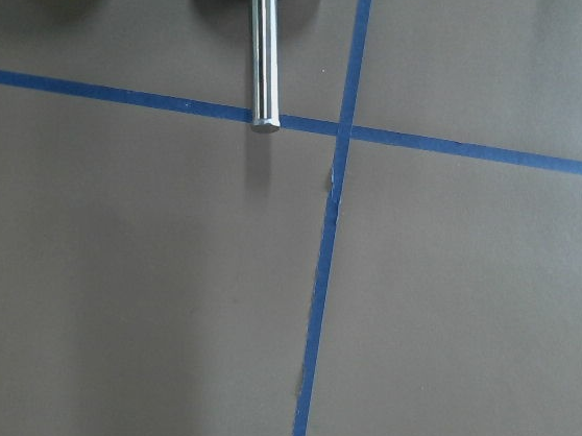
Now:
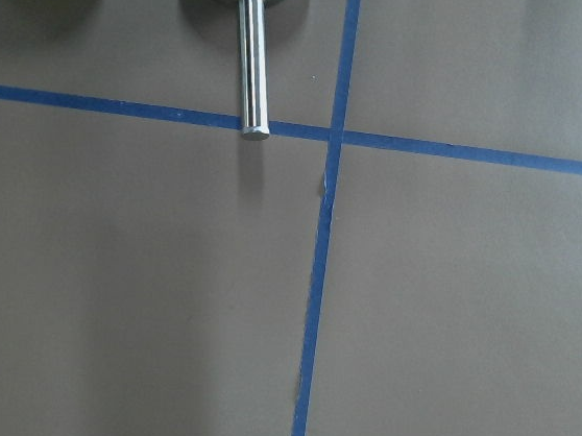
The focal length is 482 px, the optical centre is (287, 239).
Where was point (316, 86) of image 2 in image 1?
[326, 79]
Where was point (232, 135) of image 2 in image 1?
[240, 127]
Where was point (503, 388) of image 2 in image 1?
[504, 387]
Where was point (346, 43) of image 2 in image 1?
[357, 37]
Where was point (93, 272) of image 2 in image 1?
[96, 263]
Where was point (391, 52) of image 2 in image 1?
[402, 48]
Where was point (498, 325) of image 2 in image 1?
[501, 324]
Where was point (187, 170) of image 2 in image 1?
[193, 161]
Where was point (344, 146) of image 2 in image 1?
[352, 141]
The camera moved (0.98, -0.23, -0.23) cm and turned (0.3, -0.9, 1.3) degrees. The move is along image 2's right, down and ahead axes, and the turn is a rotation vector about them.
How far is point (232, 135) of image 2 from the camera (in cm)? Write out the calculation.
In image 1: (240, 127)
Lens distortion: small
With the camera's turn undone = (240, 127) rotated by (-0.3, 0.9, -1.3) degrees = (245, 131)
Shift in x = 245 − 232 = 13 px
Pixels from centre = 245 − 287 = -42 px
Depth = (focal length × move right − pixels from centre × move ahead) / shift = (482 × 0.98 − (-42) × (-0.23)) / 13 = (472.36 − 9.66) / 13 = 462.7 / 13 = 35.6 cm
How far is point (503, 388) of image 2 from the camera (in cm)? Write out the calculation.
In image 1: (504, 387)
Lens distortion: small
With the camera's turn undone = (504, 387) rotated by (-0.3, 0.9, -1.3) degrees = (517, 386)
Shift in x = 517 − 503 = 14 px
Pixels from centre = 517 − 287 = 230 px
Depth = (focal length × move right − pixels from centre × move ahead) / shift = (482 × 0.98 − 230 × (-0.23)) / 14 = (472.36 − (-52.9)) / 14 = 525.26 / 14 = 37.5 cm
